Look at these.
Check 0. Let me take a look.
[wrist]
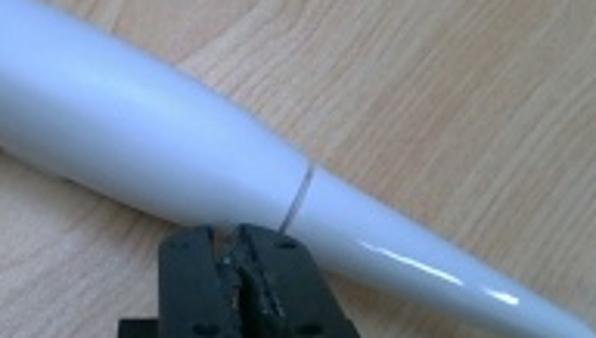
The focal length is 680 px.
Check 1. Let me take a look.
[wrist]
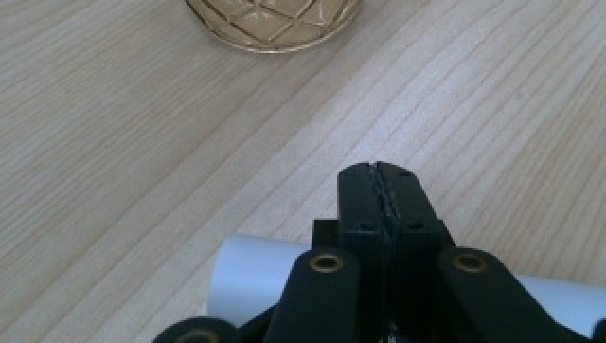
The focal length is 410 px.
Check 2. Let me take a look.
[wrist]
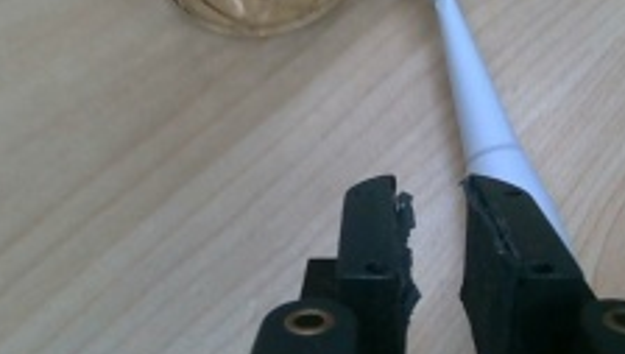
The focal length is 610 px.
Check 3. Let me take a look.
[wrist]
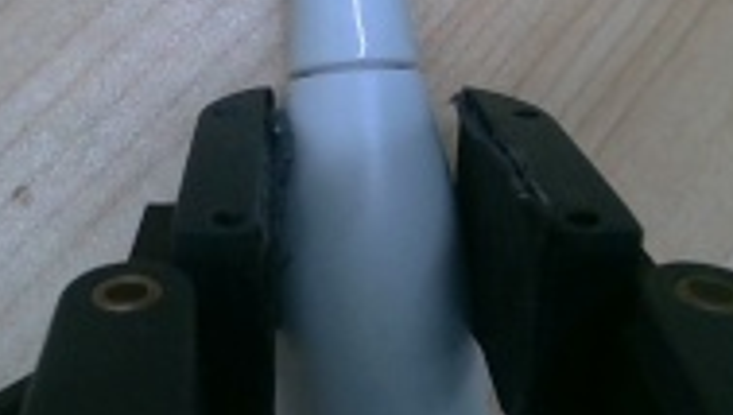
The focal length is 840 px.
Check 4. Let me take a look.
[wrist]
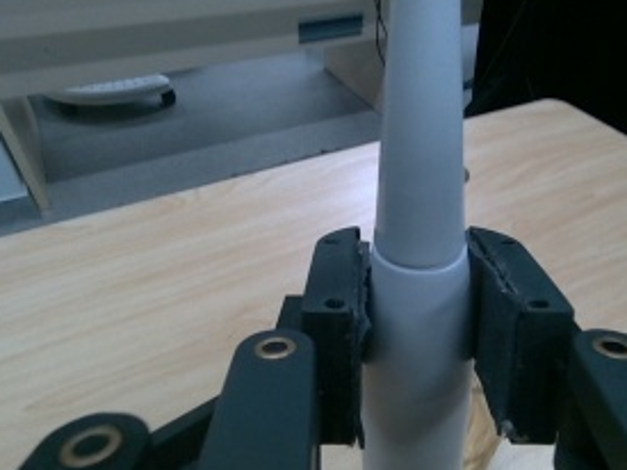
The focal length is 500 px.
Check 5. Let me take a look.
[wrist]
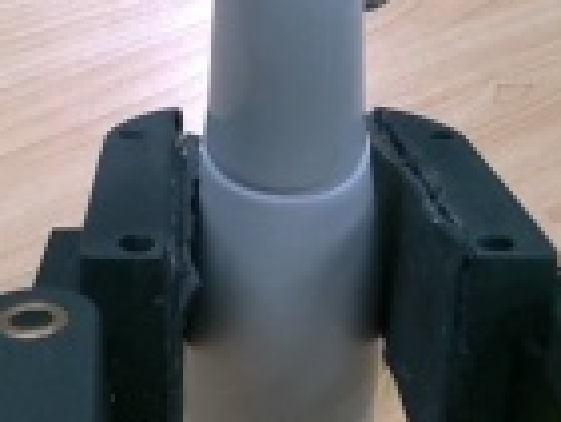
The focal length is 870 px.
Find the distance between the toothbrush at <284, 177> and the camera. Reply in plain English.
Roughly 90 mm.
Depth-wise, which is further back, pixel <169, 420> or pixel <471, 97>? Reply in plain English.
The more distant is pixel <471, 97>.
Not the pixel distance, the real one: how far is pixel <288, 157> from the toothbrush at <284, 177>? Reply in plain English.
About 2 mm.
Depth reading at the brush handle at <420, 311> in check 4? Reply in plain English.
About 87 mm.
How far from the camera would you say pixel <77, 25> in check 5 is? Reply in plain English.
358 mm, roughly.
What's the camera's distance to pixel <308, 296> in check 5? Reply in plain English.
Looks like 92 mm.
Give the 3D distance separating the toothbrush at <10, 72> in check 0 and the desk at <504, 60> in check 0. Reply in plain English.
Just about 102 mm.
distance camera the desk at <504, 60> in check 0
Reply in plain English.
That's 156 mm.
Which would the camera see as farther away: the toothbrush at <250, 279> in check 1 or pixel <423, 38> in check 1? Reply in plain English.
My answer is pixel <423, 38> in check 1.
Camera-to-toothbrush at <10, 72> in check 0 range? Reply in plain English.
About 103 mm from the camera.
